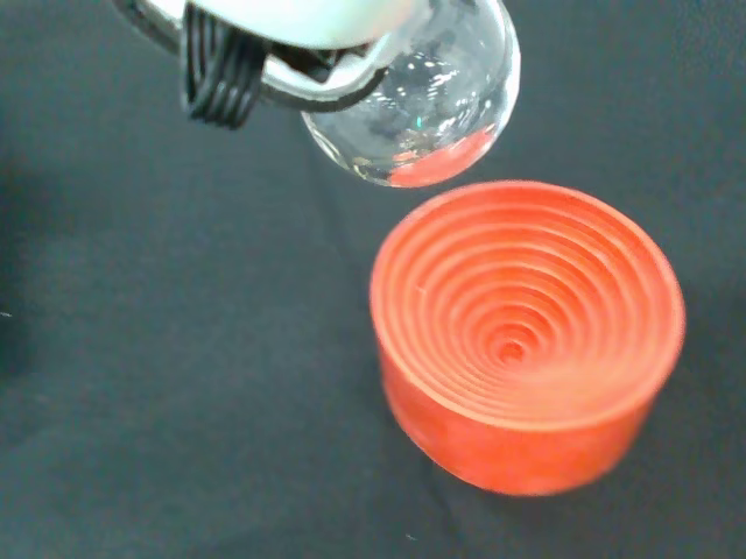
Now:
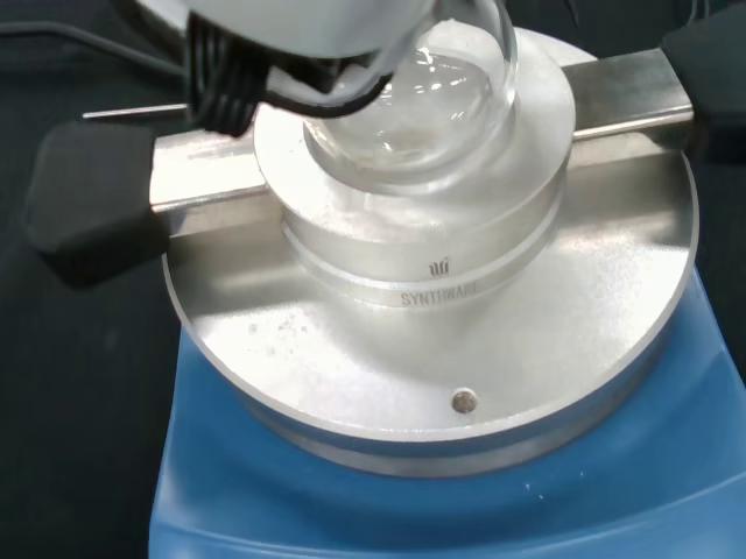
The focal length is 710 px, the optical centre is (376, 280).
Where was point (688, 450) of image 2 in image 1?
out of view
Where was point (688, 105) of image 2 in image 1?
out of view
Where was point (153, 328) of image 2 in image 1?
out of view
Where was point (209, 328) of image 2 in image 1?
out of view
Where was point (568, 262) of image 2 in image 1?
out of view
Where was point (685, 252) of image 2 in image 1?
out of view
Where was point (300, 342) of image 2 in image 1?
out of view
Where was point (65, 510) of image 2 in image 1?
out of view
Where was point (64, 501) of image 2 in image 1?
out of view
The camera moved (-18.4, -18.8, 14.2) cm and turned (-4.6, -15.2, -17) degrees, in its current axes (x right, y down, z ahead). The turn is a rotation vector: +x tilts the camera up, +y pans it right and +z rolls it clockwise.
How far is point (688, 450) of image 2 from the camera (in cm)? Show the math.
In image 1: out of view, so can't triangulate
Depth by eye ≈ 18.1 cm
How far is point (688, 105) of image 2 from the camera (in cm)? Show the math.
In image 1: out of view, so can't triangulate
Depth by eye ≈ 17.0 cm
